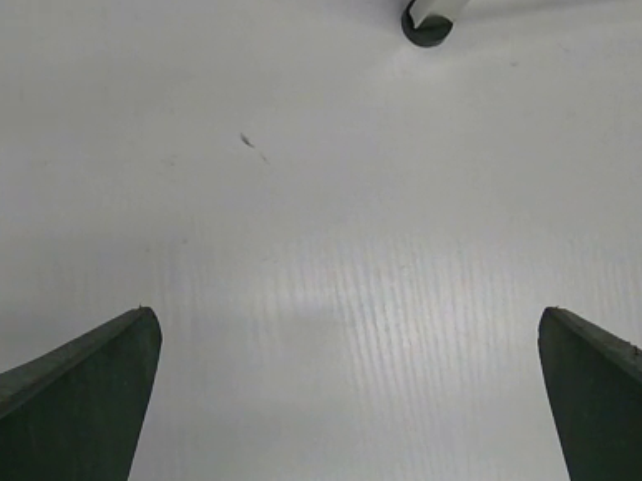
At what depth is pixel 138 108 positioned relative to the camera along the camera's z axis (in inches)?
11.14

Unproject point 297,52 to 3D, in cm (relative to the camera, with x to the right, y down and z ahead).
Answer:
(-1.0, -8.5, 29.6)

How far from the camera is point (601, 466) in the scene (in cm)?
11.1

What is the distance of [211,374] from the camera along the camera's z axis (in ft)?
0.903

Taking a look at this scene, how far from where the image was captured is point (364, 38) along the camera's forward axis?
0.301m

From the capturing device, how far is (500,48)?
0.311m

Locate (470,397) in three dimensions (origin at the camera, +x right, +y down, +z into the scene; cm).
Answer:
(6.7, 7.1, 29.0)

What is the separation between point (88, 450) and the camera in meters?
0.112

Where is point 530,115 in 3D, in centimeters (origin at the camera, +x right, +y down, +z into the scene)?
(10.1, -6.0, 30.9)

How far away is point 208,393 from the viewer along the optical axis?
274 millimetres

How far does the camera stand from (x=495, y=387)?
292 millimetres

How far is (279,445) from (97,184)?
134 mm

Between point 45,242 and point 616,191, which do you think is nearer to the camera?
point 45,242

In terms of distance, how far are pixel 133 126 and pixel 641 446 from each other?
9.45 inches

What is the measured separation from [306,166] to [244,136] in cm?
3.0

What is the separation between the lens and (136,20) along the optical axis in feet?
0.941

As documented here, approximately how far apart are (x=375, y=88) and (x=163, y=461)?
18.6 centimetres

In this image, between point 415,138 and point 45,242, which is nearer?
point 45,242

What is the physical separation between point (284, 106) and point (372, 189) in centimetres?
5.4

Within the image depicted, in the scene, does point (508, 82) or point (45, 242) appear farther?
point (508, 82)

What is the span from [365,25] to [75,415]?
0.240 metres
